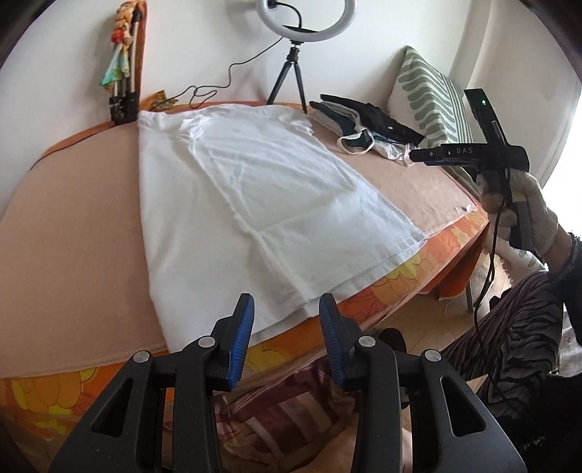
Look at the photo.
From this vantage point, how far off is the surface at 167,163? 25.6 centimeters
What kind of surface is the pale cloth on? A covered table
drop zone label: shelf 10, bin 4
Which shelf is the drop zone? The drop zone is shelf 10.
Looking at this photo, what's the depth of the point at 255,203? 23.6 centimeters
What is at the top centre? It is a ring light on a black tripod.
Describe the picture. A pale cloth item is spread on a covered table, with a ring light on a tripod behind it and a person holding a black device on the right.
